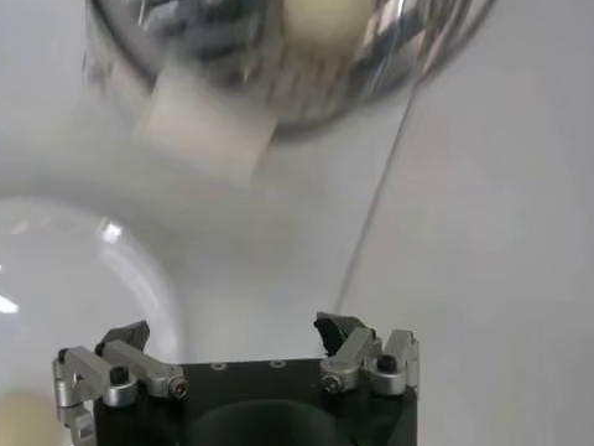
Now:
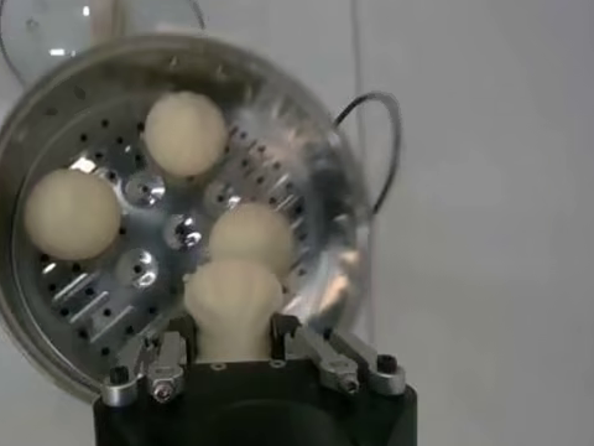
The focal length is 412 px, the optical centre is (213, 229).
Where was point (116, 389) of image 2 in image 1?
on the gripper
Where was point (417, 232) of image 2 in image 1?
[491, 60]
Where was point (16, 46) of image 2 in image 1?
out of view
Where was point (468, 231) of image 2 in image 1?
[542, 78]
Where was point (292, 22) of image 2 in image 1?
out of view
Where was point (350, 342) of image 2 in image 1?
on the gripper
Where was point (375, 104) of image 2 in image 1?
out of view
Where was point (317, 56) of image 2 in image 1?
out of view
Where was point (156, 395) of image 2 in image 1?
on the gripper
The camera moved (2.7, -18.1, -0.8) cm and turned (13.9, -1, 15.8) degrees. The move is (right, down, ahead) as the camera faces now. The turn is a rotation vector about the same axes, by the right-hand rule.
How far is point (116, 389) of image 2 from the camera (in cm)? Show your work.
Same point in image 1: it moves with the camera, so can't triangulate
Estimated depth: about 14.2 cm
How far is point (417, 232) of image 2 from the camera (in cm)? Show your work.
Same point in image 1: (491, 60)
Lens distortion: small
With the camera's turn undone = (491, 60) rotated by (-13.9, 1, -15.8) degrees = (438, 103)
Parallax in y = 103 - 232 = -129 px
Pixels from centre = 103 - 229 = -126 px
Depth = (focal length * move down - pixels from centre * move ahead) / parallax = (412 * (-18.1) - (-126) * (-0.8)) / (-129) = (-7457.2 - 100.8) / (-129) = -7558 / (-129) = 58.6 cm
